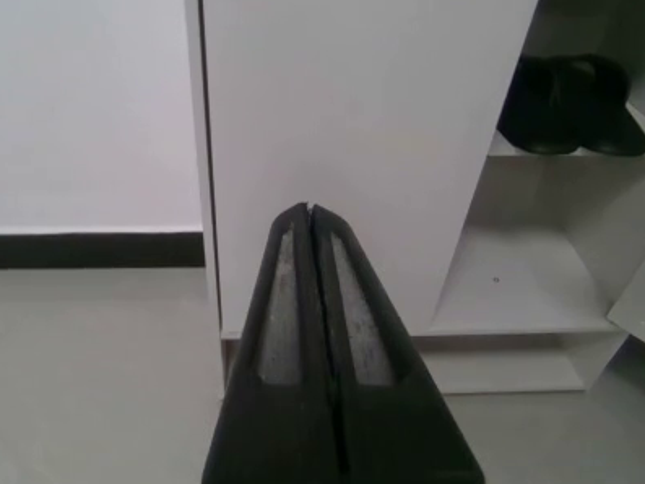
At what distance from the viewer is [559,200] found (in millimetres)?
873

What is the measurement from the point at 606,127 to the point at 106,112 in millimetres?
650

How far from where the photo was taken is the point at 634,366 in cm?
88.5

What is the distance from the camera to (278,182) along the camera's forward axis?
510mm

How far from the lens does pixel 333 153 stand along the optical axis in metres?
0.499

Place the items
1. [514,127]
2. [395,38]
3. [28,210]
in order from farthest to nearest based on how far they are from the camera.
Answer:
[28,210]
[514,127]
[395,38]

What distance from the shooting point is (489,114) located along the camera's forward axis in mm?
497

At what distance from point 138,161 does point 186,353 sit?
30.7cm

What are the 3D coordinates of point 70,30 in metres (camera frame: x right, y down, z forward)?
(-0.335, -0.281, 0.661)

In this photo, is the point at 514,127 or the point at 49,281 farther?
the point at 49,281

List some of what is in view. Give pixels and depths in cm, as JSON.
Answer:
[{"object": "black slippers", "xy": [569, 106], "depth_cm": 66.7}]

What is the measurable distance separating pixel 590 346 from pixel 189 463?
1.966 feet

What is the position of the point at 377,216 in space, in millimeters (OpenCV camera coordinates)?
(54, -26, 556)

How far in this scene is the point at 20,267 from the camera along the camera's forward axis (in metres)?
0.859

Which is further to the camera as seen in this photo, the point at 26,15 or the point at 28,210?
the point at 28,210

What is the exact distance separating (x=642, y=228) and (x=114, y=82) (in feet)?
2.356

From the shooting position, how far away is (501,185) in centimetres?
89.0

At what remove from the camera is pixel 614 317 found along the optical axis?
2.340 ft
